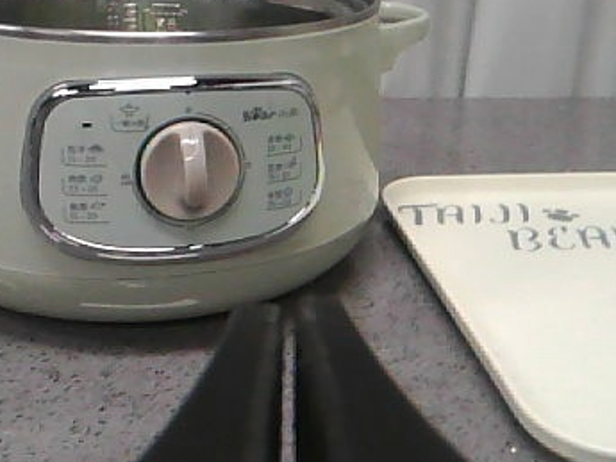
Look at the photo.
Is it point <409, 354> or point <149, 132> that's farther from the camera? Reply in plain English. The more distant is point <409, 354>.
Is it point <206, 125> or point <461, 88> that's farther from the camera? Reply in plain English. The more distant is point <461, 88>.
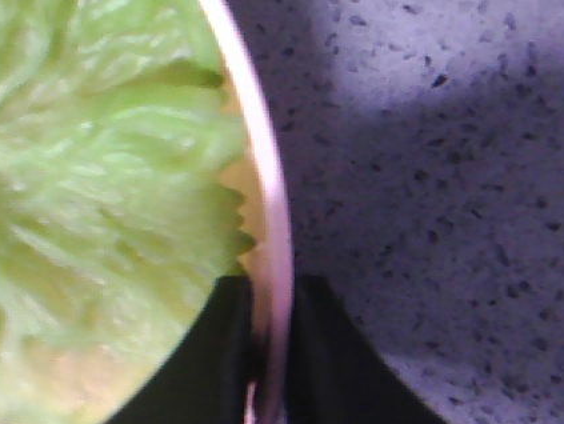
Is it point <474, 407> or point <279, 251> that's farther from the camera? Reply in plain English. The more distant is point <474, 407>.
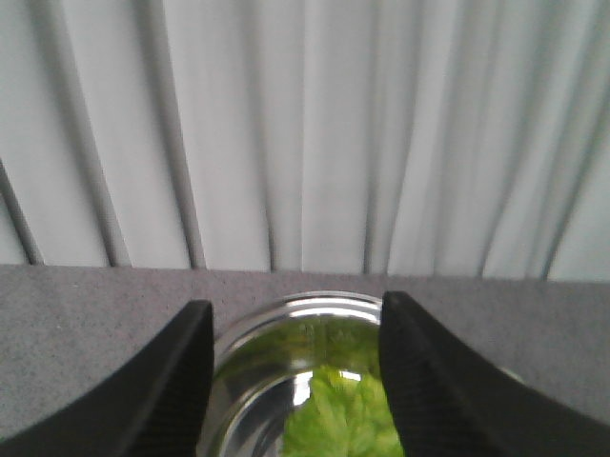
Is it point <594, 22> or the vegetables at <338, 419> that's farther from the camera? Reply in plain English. The more distant is point <594, 22>.
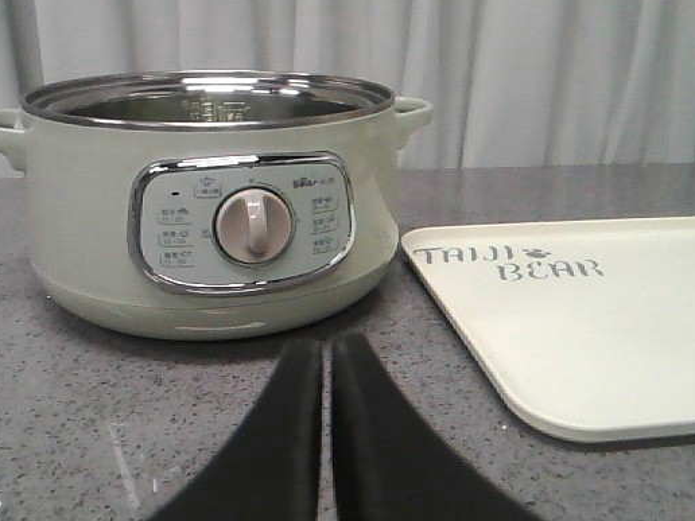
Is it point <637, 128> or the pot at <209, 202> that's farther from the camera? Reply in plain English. The more distant is point <637, 128>.
